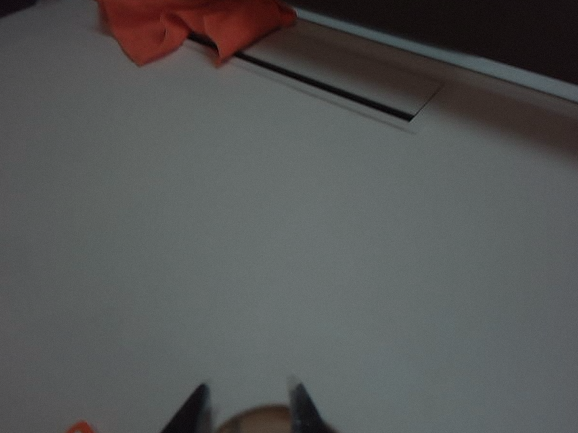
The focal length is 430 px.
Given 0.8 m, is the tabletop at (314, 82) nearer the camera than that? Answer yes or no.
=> Yes.
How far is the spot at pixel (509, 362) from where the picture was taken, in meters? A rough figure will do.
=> 0.25 m.
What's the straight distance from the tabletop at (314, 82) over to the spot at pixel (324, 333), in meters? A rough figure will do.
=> 0.29 m.
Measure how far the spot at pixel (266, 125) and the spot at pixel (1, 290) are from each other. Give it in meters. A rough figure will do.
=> 0.24 m.
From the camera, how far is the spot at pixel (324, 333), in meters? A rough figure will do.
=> 0.26 m.
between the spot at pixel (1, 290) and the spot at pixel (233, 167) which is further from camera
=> The spot at pixel (233, 167).
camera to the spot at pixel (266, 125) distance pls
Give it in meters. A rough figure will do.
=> 0.41 m.
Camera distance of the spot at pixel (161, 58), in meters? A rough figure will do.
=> 0.49 m.
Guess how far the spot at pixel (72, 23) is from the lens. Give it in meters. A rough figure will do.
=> 0.55 m.
